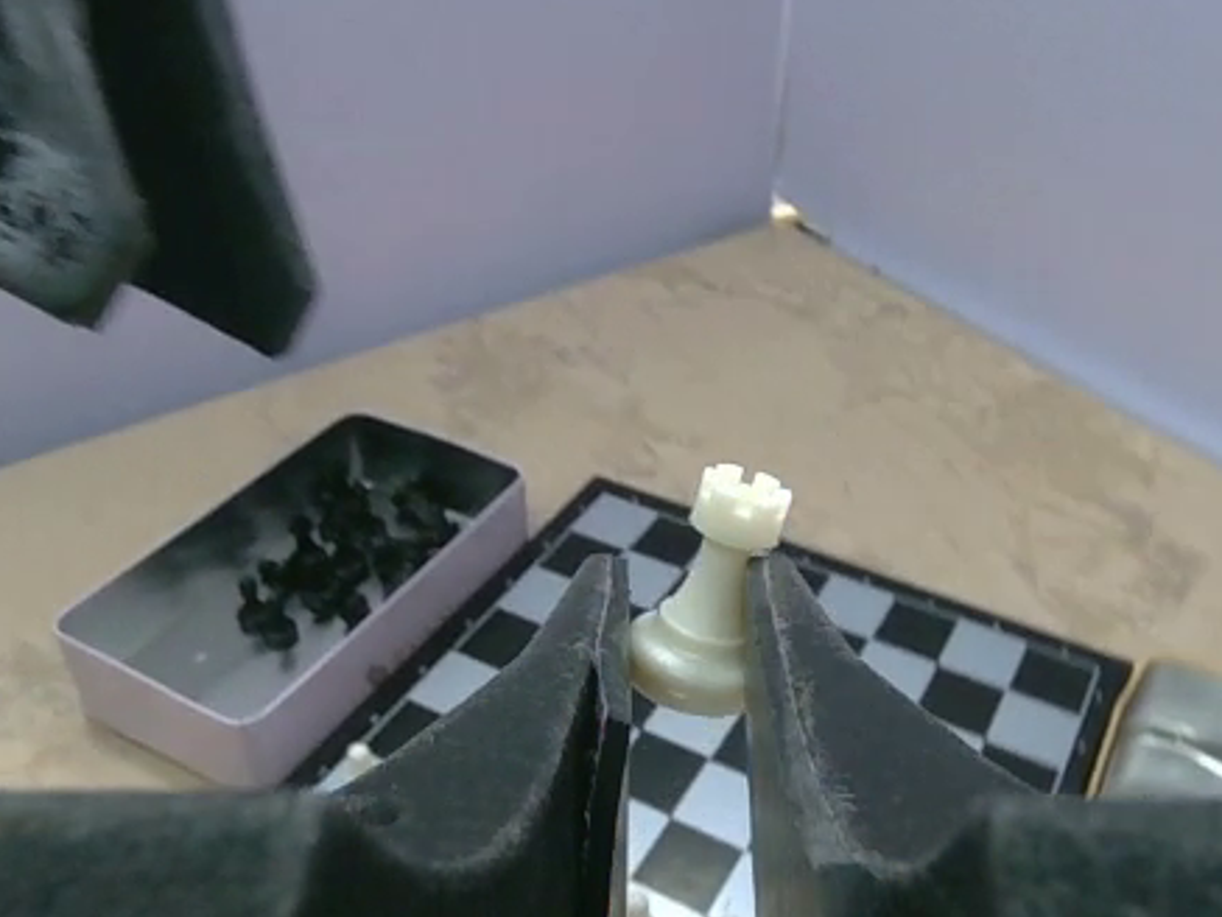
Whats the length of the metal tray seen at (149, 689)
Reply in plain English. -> The actual length of the metal tray seen at (149, 689) is close to 201 mm.
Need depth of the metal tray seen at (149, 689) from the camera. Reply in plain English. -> The metal tray seen at (149, 689) appears at a camera distance of 467 mm.
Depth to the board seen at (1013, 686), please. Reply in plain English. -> The camera depth at the board seen at (1013, 686) is 523 mm.
